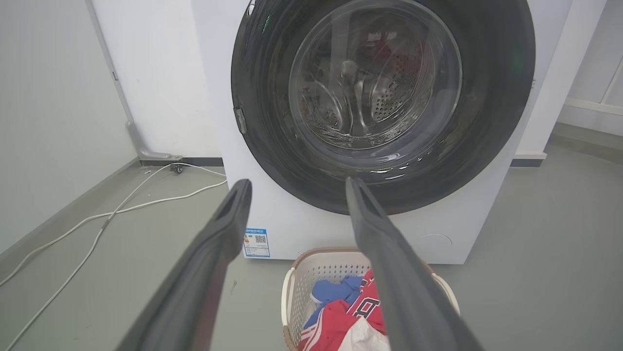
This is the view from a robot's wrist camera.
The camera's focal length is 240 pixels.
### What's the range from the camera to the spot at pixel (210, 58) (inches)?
~16.3 in

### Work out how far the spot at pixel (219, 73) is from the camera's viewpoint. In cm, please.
~42.5 cm

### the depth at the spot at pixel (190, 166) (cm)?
~121.7 cm

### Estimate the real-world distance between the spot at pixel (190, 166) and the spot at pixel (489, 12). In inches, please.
~49.8 in

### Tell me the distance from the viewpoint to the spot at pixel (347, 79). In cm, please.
~45.8 cm

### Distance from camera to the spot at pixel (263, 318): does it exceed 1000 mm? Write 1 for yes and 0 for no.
0

